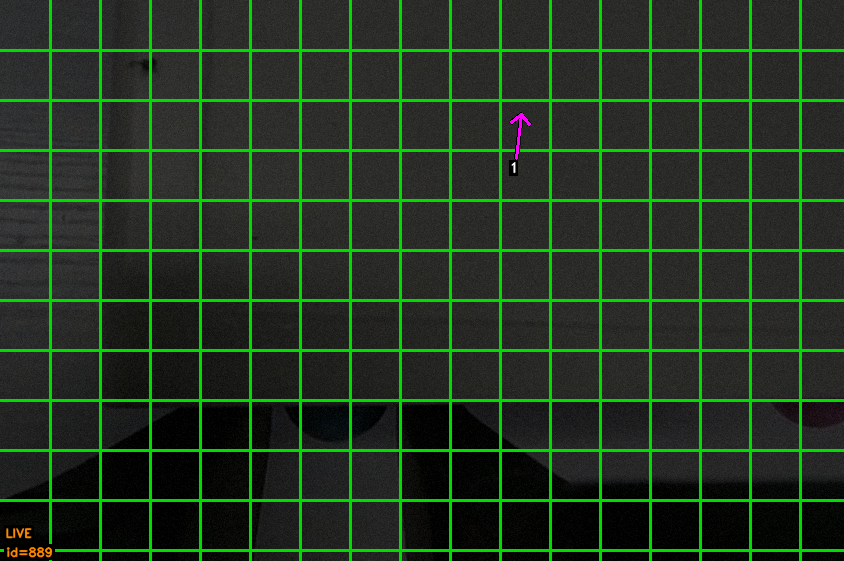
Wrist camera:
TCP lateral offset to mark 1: right 2.6cm
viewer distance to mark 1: 9.3cm
